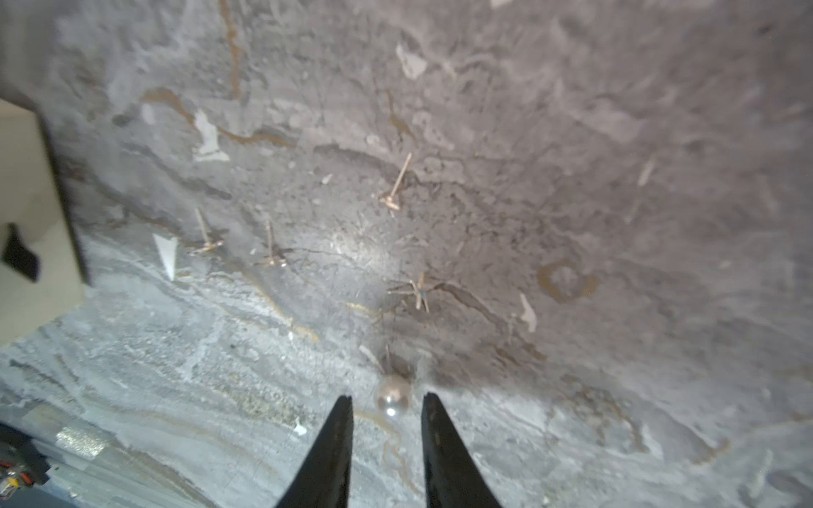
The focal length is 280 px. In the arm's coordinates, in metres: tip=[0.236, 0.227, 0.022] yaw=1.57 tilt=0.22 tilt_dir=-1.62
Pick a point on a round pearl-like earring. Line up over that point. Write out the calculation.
Round pearl-like earring: at (394, 392)
Going straight down, the gripper lands at: (398, 387)
Offset right in the image ≈ -0.001 m
Offset up in the image ≈ -0.002 m
Image right, in the arm's axes = (cos(yaw), sin(yaw)) = (cos(1.57), sin(1.57)) = (0.001, 1.000)
Image up, in the arm's axes = (-sin(yaw), cos(yaw)) = (-1.000, 0.001)
Move = offset right · image right + offset up · image up = -0.001 · (0.001, 1.000) + (-0.002) · (-1.000, 0.001) = (0.002, -0.001) m
New position = tip + move = (0.236, 0.227) + (0.002, -0.001) = (0.238, 0.226) m
Length of the move = √(0.002² + (-0.001)²) = 0.002 m
Lined up already (within 0.02 m)? 0.002 < 0.02, so yes
